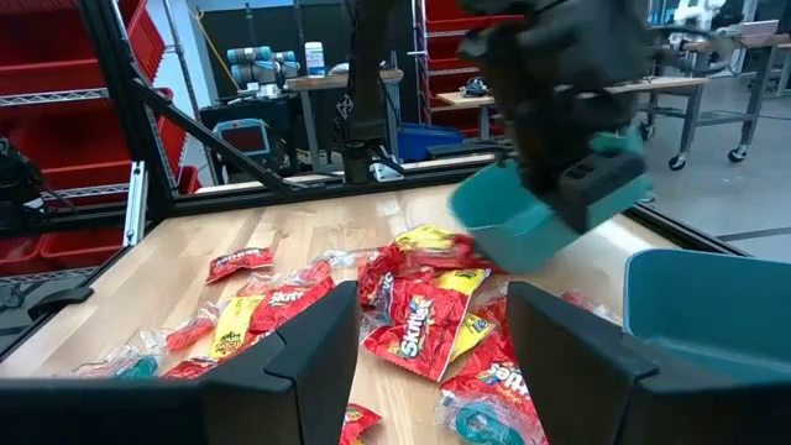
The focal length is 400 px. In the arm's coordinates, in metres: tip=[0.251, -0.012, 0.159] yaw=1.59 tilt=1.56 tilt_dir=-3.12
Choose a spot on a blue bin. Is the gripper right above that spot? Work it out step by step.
Blue bin: at (707, 300)
Where the gripper would land: below the picture
Gap right in the picture ~ 0.207 m
Gap up in the picture ~ 0.159 m
Picture right, in the arm's axes = (cos(yaw), sin(yaw)) = (cos(1.59), sin(1.59)) = (-0.019, 1.000)
Picture up, in the arm's axes = (-sin(yaw), cos(yaw)) = (-1.000, -0.019)
Move = gap right * picture right + gap up * picture up = 0.207 * (-0.019, 1.000) + 0.159 * (-1.000, -0.019) = (-0.163, 0.204) m
Goal = tip + move = (0.251, -0.012) + (-0.163, 0.204) = (0.088, 0.192) m
Distance to move = sqrt((-0.163)**2 + 0.204**2) = 0.261 m
Lined up (within 0.02 m)? 0.261 >= 0.02, so no
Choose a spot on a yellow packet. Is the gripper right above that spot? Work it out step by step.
Yellow packet: at (237, 313)
Where the gripper would land: below the picture
Gap right in the picture ~ -0.182 m
Gap up in the picture ~ 0.236 m
Picture right, in the arm's axes = (cos(yaw), sin(yaw)) = (cos(1.59), sin(1.59)) = (-0.019, 1.000)
Picture up, in the arm's axes = (-sin(yaw), cos(yaw)) = (-1.000, -0.019)
Move = gap right * picture right + gap up * picture up = -0.182 * (-0.019, 1.000) + 0.236 * (-1.000, -0.019) = (-0.233, -0.186) m
Goal = tip + move = (0.251, -0.012) + (-0.233, -0.186) = (0.018, -0.198) m
Distance to move = sqrt((-0.233)**2 + (-0.186)**2) = 0.298 m
Lined up (within 0.02 m)? 0.298 >= 0.02, so no
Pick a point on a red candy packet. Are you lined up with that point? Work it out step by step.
Red candy packet: at (251, 258)
Where the gripper would land: below the picture
Gap right in the picture ~ -0.213 m
Gap up in the picture ~ 0.364 m
Picture right, in the arm's axes = (cos(yaw), sin(yaw)) = (cos(1.59), sin(1.59)) = (-0.019, 1.000)
Picture up, in the arm's axes = (-sin(yaw), cos(yaw)) = (-1.000, -0.019)
Move = gap right * picture right + gap up * picture up = -0.213 * (-0.019, 1.000) + 0.364 * (-1.000, -0.019) = (-0.360, -0.220) m
Goal = tip + move = (0.251, -0.012) + (-0.360, -0.220) = (-0.109, -0.232) m
Distance to move = sqrt((-0.360)**2 + (-0.220)**2) = 0.422 m
Lined up (within 0.02 m)? 0.422 >= 0.02, so no
